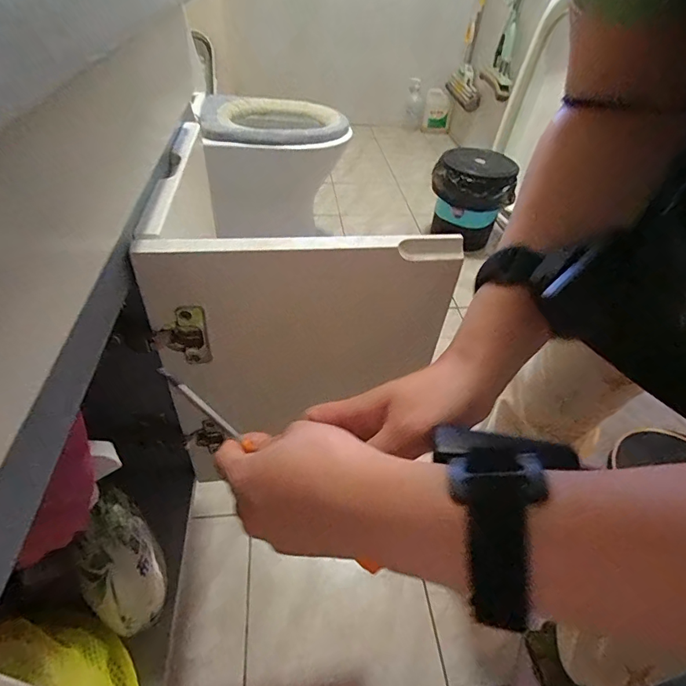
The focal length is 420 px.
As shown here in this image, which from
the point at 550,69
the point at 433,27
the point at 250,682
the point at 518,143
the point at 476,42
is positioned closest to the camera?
the point at 250,682

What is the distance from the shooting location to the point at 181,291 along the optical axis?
34.7 cm

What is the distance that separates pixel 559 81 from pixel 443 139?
0.592 metres

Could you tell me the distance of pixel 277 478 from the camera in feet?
0.672

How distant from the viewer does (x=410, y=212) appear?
1490 mm

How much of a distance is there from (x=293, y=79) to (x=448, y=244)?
1799 millimetres

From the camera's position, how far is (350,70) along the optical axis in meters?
1.862

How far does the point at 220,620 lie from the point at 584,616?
654mm

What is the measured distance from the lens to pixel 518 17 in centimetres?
141.0

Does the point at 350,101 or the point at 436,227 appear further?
the point at 350,101

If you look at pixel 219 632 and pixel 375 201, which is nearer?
pixel 219 632

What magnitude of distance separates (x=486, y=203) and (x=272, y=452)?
3.967ft

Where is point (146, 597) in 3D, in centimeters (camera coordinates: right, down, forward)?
(-16.1, 20.9, 34.8)

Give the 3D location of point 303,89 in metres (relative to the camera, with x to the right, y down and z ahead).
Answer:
(-0.169, -1.098, 1.839)

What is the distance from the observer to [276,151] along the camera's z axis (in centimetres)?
104.9

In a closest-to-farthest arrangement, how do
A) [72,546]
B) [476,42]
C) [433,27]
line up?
1. [72,546]
2. [476,42]
3. [433,27]

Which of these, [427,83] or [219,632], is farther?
[427,83]

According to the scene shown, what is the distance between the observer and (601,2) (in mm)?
253

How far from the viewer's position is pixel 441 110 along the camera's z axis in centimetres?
188.1

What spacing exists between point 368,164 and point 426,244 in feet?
4.901

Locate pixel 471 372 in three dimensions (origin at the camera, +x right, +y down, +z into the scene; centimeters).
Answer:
(7.6, 1.8, 24.9)

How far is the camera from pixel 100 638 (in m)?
0.333

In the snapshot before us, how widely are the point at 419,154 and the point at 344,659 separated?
171.9 centimetres
